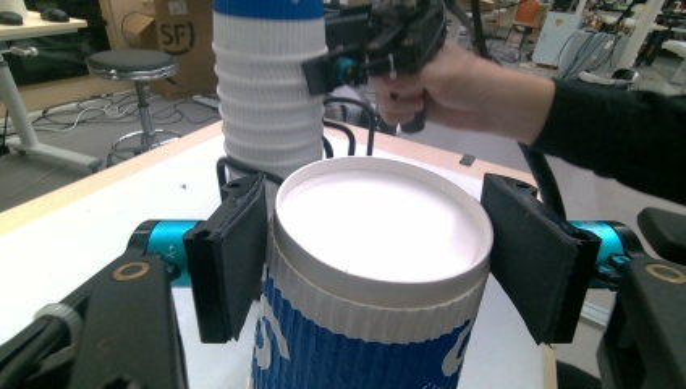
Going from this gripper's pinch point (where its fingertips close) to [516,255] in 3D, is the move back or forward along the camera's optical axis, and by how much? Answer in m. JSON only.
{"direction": "back", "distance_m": 0.028}

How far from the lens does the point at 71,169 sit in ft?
5.235

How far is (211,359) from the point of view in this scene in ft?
0.868

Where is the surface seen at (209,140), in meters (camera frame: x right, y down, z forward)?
(-0.220, -0.089, 0.578)

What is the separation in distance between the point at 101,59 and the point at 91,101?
1242 millimetres

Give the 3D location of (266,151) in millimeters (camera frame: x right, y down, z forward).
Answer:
(-55, -30, 249)

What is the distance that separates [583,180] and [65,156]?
2661 millimetres

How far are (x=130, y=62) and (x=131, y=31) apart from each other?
1.169 meters

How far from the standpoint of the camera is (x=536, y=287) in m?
0.078

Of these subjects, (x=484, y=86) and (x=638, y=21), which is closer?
(x=484, y=86)

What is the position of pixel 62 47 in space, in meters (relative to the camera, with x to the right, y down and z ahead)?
(-1.725, -0.899, 2.140)

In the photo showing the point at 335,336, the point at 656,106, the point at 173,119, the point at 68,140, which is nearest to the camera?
the point at 335,336

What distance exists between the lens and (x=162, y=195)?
435 mm

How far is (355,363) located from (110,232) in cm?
38.5

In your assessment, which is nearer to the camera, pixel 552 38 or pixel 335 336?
pixel 335 336

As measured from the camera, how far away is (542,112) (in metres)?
0.300

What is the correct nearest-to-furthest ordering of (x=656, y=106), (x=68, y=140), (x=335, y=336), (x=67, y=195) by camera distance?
(x=335, y=336) < (x=656, y=106) < (x=67, y=195) < (x=68, y=140)

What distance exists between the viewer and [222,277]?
72 millimetres

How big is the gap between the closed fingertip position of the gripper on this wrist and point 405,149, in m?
0.533

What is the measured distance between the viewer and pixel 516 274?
8.5cm

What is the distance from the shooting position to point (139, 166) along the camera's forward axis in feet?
1.610

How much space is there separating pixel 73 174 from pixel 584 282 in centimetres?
195.8

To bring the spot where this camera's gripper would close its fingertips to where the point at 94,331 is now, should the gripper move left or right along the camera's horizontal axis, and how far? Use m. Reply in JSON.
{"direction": "left", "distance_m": 0.046}

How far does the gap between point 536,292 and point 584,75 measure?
2.934m

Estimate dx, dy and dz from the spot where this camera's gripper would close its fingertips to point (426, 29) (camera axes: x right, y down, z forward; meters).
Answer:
(0.046, -0.117, 0.120)

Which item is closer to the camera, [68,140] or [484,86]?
[484,86]

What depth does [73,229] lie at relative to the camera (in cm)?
37.1
